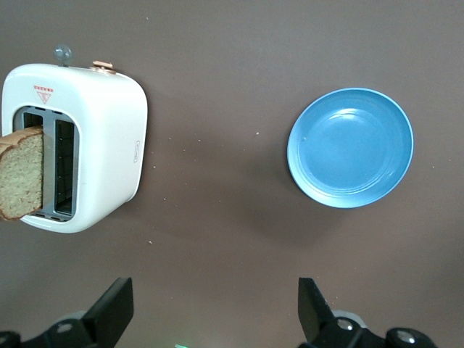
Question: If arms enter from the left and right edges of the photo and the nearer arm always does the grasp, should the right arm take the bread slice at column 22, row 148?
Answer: No.

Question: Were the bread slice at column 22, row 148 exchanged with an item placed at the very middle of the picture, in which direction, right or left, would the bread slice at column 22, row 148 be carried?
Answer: Right.

